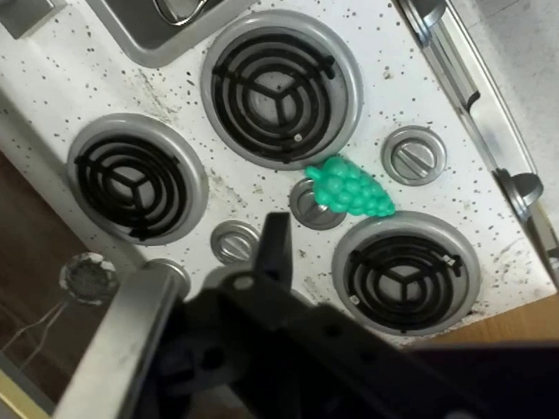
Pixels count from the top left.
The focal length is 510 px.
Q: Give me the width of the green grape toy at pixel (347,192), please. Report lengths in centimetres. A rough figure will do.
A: ~4 cm.
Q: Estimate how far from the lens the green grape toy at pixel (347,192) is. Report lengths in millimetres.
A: ~421 mm.
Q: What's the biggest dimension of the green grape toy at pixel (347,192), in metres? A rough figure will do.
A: ~0.09 m.
